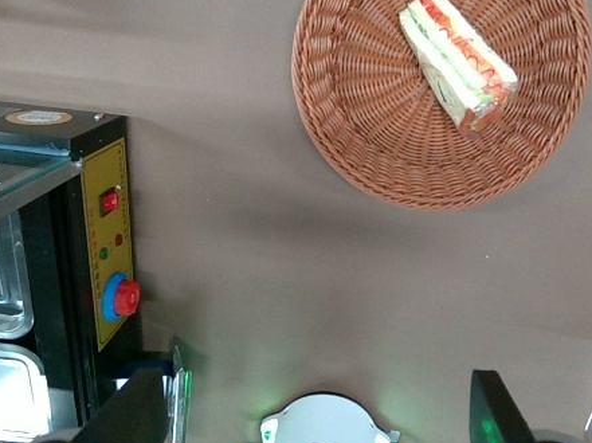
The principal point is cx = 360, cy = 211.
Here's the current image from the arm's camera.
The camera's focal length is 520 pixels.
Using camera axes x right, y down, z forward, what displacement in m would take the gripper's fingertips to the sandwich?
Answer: (0.098, -0.181, 0.296)
